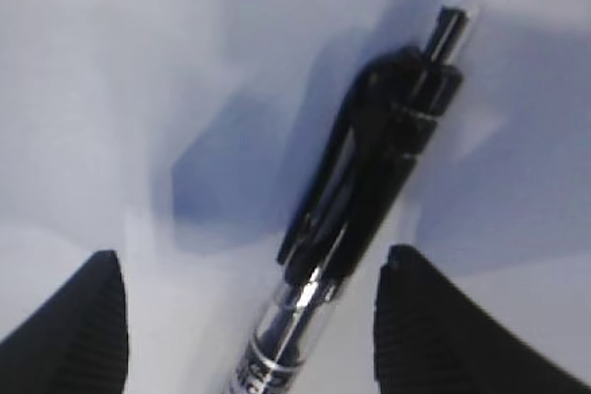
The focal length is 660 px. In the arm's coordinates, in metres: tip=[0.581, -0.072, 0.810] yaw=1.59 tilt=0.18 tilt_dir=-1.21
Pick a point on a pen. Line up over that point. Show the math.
Pen: at (398, 99)
Going straight down, the gripper lands at: (255, 226)
Error right in the image ≈ 0.025 m
Error up in the image ≈ 0.032 m
Image right, in the arm's axes = (cos(yaw), sin(yaw)) = (cos(1.59), sin(1.59)) = (-0.019, 1.000)
Image up, in the arm's axes = (-sin(yaw), cos(yaw)) = (-1.000, -0.019)
Move = error right × image right + error up × image up = 0.025 × (-0.019, 1.000) + 0.032 × (-1.000, -0.019) = (-0.032, 0.024) m
Goal = tip + move = (0.581, -0.072) + (-0.032, 0.024) = (0.549, -0.048) m
Distance to move = √((-0.032)² + 0.024²) = 0.040 m
Lined up to begin with (within 0.02 m)? 0.040 ≥ 0.02, so no
